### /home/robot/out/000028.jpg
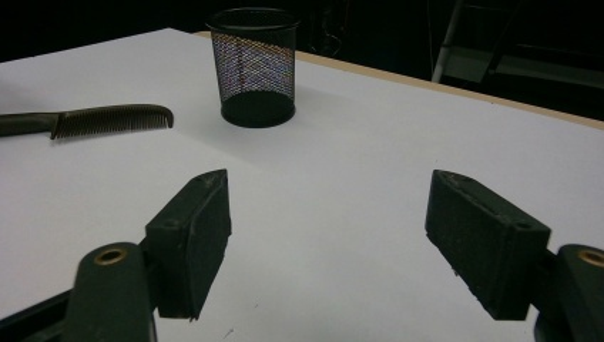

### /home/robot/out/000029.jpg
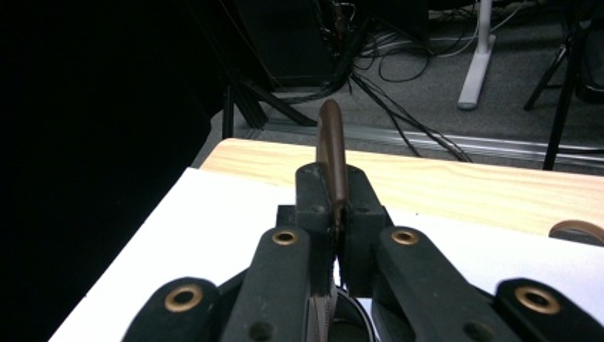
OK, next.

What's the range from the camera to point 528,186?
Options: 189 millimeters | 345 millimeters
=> 345 millimeters
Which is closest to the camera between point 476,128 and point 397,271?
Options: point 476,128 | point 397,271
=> point 397,271
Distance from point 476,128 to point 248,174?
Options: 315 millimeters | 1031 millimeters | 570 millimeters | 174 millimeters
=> 1031 millimeters
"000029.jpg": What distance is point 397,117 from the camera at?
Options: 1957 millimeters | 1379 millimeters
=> 1379 millimeters
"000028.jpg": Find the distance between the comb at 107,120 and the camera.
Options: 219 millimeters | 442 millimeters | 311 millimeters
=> 311 millimeters
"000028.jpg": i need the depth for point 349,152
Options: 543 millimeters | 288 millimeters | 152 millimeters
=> 288 millimeters
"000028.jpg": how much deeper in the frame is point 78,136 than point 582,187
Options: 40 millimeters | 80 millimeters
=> 40 millimeters
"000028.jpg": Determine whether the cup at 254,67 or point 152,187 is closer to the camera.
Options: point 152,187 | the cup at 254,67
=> point 152,187
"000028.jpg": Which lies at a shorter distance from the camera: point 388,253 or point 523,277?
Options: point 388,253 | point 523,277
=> point 523,277
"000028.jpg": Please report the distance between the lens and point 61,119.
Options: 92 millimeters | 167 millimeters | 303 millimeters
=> 303 millimeters
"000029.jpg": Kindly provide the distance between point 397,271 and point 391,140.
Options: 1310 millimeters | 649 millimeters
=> 1310 millimeters
